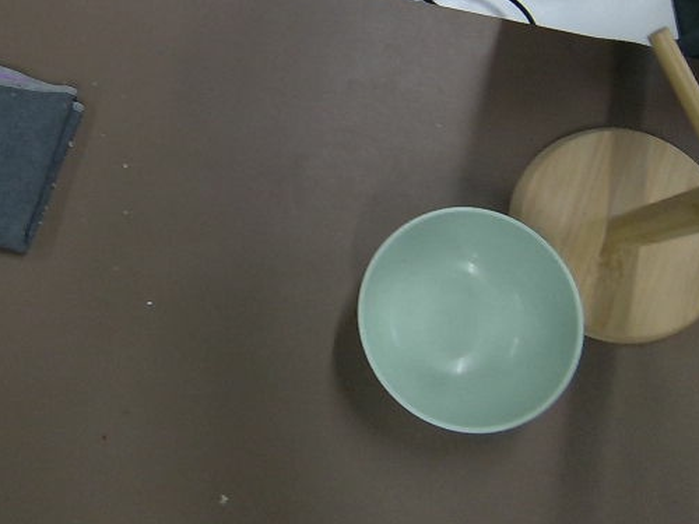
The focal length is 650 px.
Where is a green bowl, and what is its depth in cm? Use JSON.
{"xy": [470, 319], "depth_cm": 43.4}
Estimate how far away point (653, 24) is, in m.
0.603
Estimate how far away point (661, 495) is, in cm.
41.8
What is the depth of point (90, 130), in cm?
48.3
